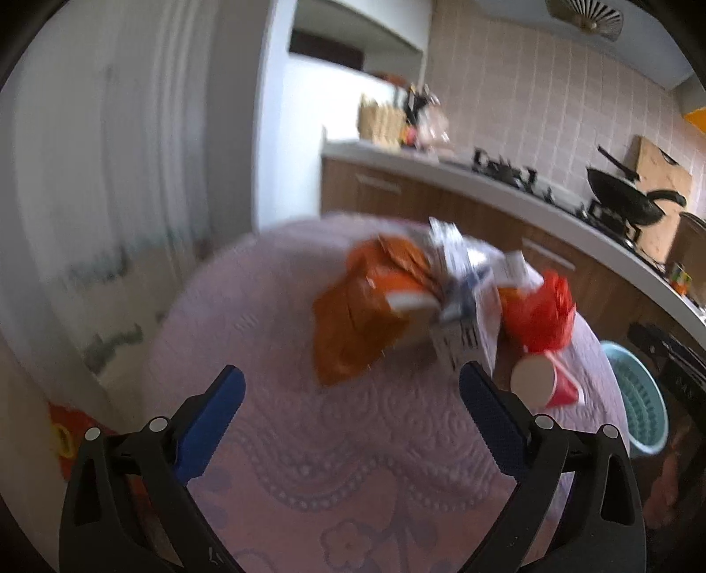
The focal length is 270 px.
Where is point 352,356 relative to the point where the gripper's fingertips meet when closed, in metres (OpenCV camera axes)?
(0.000, 0.012, 0.061)

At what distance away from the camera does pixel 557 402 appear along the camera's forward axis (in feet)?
0.576

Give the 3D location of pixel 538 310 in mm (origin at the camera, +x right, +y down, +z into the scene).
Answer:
(166, 17, 203)

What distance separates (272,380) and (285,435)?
0.154ft

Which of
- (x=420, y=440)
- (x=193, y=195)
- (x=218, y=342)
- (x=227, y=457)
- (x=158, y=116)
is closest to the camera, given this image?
(x=227, y=457)

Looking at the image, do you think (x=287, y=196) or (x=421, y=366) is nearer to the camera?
(x=421, y=366)

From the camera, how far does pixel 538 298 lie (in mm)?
212

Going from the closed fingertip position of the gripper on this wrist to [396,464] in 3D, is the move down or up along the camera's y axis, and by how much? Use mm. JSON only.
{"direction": "down", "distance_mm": 82}

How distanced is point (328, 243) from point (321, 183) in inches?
21.45

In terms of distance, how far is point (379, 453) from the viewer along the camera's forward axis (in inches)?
6.30

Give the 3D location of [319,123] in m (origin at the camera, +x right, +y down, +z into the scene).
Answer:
(-0.102, -0.497, 0.691)

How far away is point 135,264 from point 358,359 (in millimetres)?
962

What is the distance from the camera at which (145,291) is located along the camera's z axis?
808 mm

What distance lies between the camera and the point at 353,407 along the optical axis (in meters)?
0.187

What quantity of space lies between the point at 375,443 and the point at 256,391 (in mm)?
94

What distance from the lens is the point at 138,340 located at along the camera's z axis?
2.723 feet

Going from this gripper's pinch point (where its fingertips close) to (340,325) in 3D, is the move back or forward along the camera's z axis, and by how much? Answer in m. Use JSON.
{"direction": "forward", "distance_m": 0.075}

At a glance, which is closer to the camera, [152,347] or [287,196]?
[152,347]

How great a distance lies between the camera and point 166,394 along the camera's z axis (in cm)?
16.0

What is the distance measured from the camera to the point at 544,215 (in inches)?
18.05

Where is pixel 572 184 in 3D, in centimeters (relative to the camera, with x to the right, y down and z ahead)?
(87.3, -42.6, 75.4)

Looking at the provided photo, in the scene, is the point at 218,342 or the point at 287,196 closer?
the point at 218,342

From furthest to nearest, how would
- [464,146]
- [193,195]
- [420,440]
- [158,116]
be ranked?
[464,146] → [193,195] → [158,116] → [420,440]

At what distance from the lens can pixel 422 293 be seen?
22.5 cm

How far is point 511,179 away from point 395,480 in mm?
841

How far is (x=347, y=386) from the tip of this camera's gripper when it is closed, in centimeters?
8.1

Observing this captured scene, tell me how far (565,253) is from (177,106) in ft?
3.787
